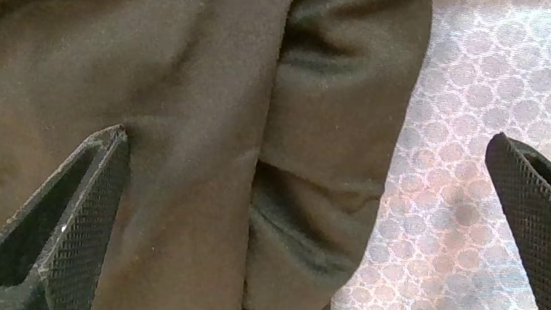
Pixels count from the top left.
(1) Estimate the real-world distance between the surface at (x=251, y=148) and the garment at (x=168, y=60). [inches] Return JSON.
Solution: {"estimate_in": 1.3}
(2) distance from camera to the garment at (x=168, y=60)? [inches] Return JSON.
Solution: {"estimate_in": 5.1}
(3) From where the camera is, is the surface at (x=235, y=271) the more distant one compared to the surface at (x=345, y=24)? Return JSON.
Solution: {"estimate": true}
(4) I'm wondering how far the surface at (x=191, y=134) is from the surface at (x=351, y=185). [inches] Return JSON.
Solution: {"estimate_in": 1.9}
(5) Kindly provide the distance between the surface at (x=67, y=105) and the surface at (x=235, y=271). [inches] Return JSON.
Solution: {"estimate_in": 2.8}
